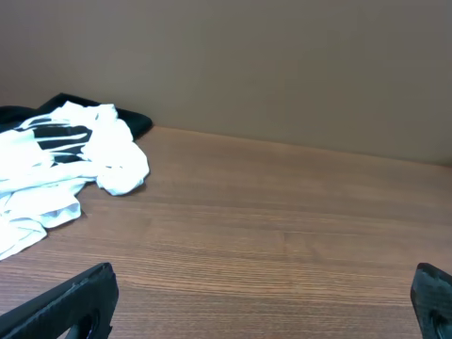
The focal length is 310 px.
### how far the white cloth at pixel (23, 187) from gripper fingers
Give it in centimetres.
around 36.5 cm

